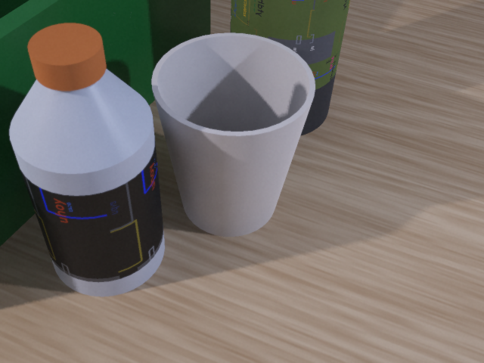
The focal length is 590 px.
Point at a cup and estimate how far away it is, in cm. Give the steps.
Pixel: (231, 99)
Endpoints: (219, 33), (269, 218)
Apparent size = √((269 − 219)² + (218 − 33)²) = 192 px
Real size ≈ 11.4 cm
Distance = focal length × real size ÷ apparent size = 590 × 11.4 ÷ 192 = 35.0 cm
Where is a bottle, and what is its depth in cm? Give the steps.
Pixel: (89, 165)
Endpoints: (24, 180), (154, 137)
Apparent size = √((154 − 24)² + (180 − 137)²) = 137 px
Real size ≈ 6.3 cm
Distance = focal length × real size ÷ apparent size = 590 × 6.3 ÷ 137 = 27.1 cm
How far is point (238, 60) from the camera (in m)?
0.345
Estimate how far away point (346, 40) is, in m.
0.506
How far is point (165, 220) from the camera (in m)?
0.367
